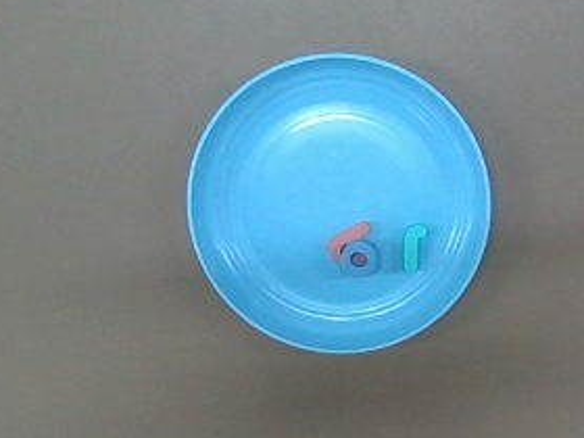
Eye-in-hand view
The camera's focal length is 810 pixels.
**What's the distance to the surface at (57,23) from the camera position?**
Maybe 55.1 centimetres.

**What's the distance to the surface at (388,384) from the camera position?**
Maybe 56.5 centimetres.

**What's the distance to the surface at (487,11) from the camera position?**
Maybe 51.9 centimetres.

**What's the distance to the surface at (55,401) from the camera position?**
Maybe 59.4 centimetres.

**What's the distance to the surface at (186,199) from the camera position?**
Maybe 55.9 centimetres.

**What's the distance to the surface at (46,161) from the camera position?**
Maybe 56.6 centimetres.

